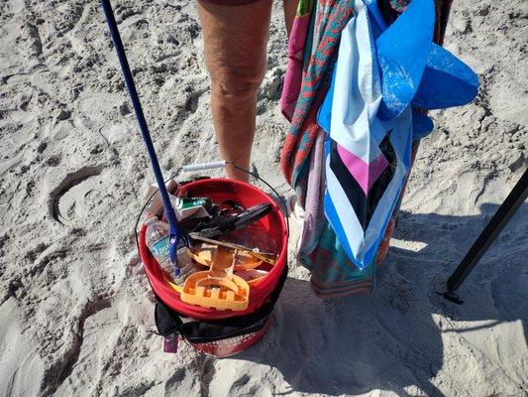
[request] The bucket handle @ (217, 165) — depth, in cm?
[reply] I'd say 141.3cm.
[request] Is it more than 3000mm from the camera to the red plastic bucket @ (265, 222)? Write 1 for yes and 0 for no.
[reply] 0
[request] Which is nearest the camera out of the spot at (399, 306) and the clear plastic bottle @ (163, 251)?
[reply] Closer: the clear plastic bottle @ (163, 251)
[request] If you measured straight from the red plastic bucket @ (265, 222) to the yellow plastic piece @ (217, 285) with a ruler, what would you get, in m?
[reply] Looks like 0.226m.
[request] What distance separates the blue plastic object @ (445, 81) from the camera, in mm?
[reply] 1148mm from the camera.
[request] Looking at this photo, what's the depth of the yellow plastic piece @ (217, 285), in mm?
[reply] Approximately 1272mm.
